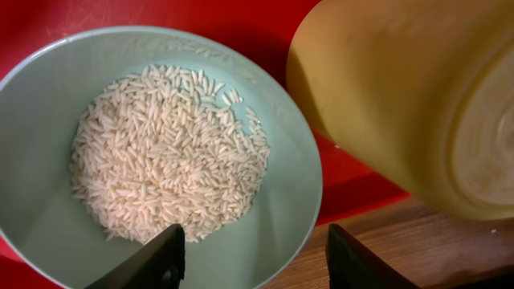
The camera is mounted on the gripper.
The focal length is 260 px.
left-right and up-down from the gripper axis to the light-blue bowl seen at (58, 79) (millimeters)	left by 66; up by 54
